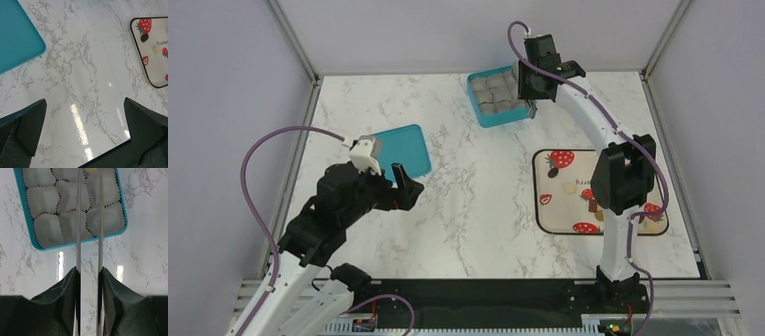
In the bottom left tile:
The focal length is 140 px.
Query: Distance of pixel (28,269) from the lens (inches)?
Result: Approximately 13.1 inches.
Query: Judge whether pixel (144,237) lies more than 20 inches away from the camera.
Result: No.
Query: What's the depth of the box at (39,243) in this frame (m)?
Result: Approximately 0.290 metres.
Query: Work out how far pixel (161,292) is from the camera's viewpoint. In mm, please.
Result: Approximately 293 millimetres.
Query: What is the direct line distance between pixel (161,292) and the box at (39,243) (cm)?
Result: Approximately 28.6 centimetres.
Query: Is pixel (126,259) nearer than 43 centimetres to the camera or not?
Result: Yes.
